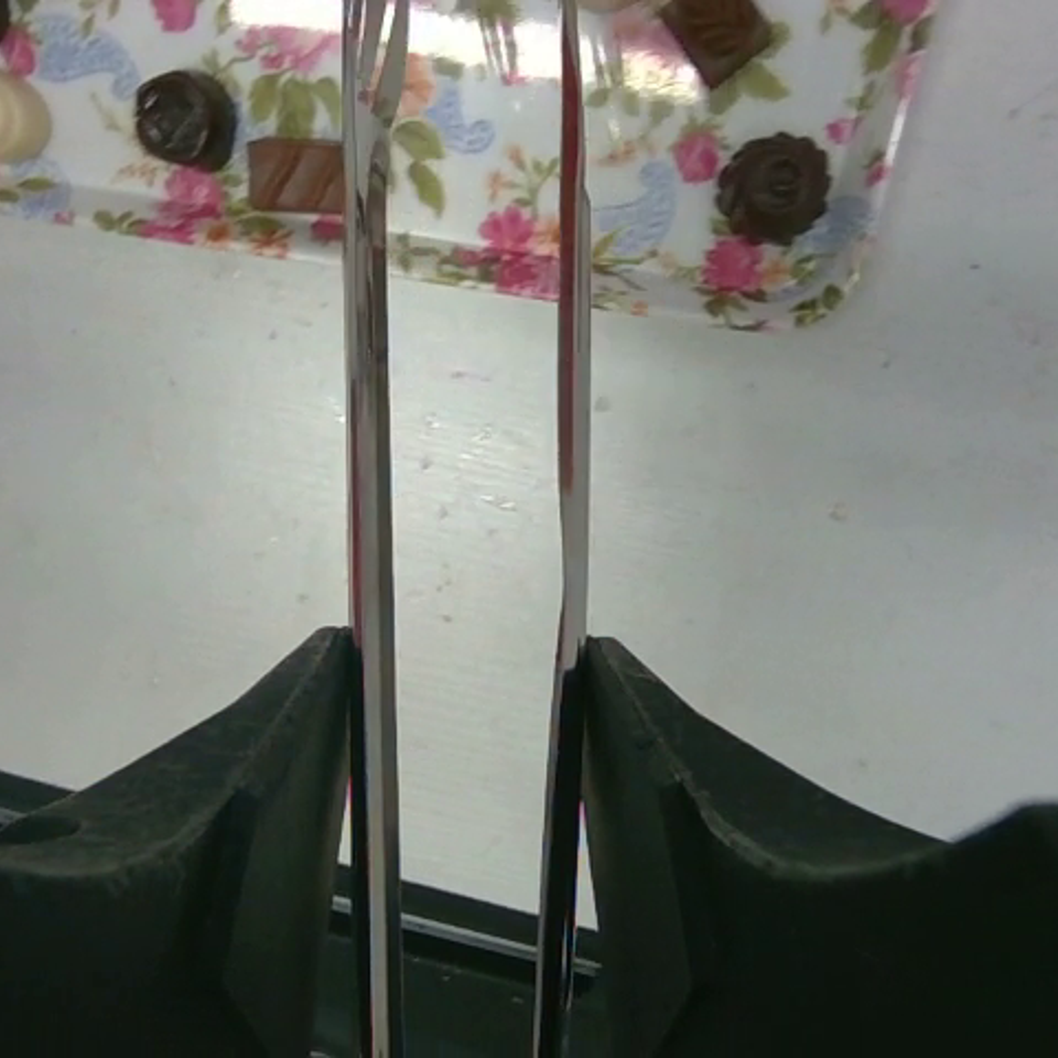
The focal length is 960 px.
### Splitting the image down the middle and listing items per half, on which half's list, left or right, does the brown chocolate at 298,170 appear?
left

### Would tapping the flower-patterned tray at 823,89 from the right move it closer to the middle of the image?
yes

